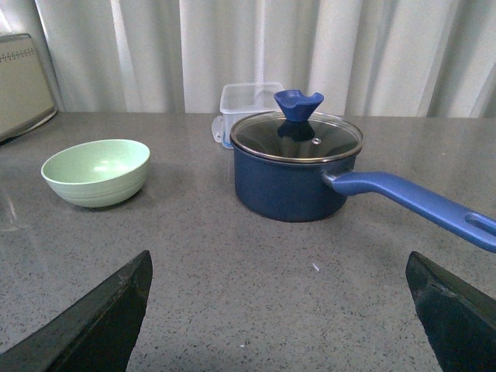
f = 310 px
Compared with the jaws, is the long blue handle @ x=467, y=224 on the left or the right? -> right
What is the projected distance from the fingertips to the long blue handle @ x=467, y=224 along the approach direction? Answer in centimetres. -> 11.2
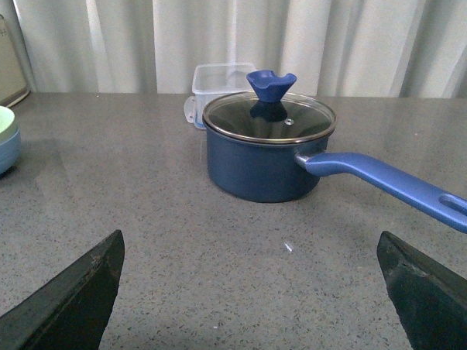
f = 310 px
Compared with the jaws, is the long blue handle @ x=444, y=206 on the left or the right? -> right
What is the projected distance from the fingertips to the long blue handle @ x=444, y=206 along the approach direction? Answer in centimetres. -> 10.8
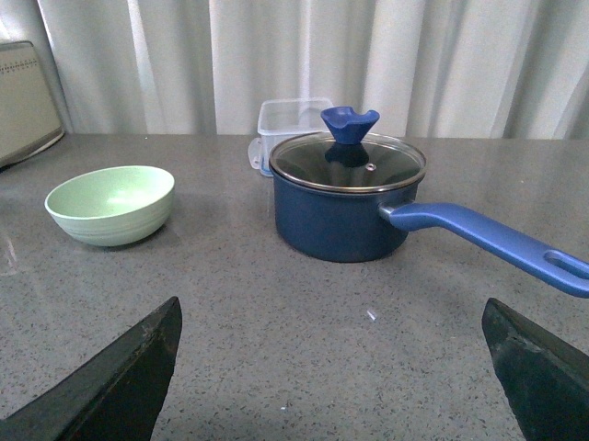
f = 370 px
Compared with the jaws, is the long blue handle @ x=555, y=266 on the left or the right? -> right
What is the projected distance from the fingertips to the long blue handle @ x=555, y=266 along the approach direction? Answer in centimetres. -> 11.1
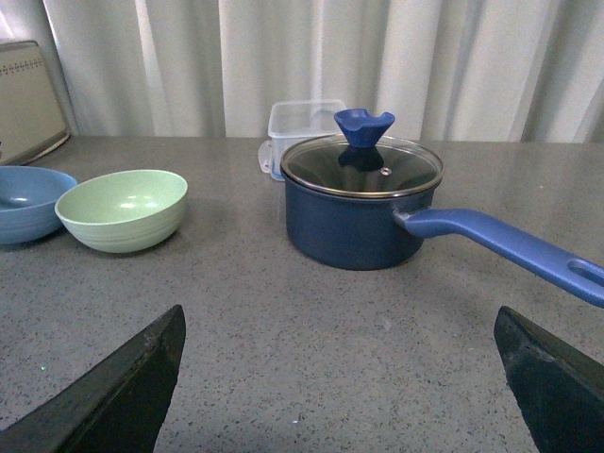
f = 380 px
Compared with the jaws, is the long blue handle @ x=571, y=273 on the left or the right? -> right
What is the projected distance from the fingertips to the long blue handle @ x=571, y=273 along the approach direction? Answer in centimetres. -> 11.1
